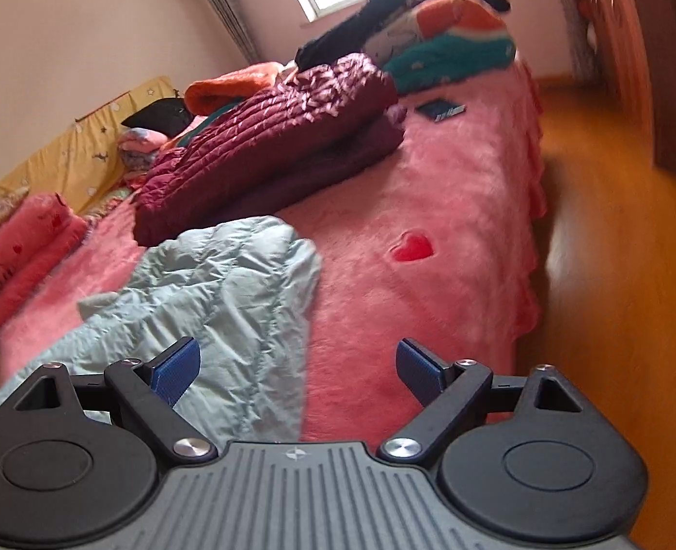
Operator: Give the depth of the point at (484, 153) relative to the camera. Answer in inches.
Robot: Its depth is about 16.8 inches.
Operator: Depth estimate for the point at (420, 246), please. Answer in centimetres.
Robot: I'd estimate 32.5 centimetres.
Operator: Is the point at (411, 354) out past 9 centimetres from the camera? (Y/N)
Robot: Y
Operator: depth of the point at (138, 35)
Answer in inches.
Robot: 66.1 inches, roughly.
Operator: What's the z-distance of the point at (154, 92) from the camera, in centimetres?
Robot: Around 179.0 centimetres.
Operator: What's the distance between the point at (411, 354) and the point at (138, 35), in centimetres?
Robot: My estimate is 257.3 centimetres.
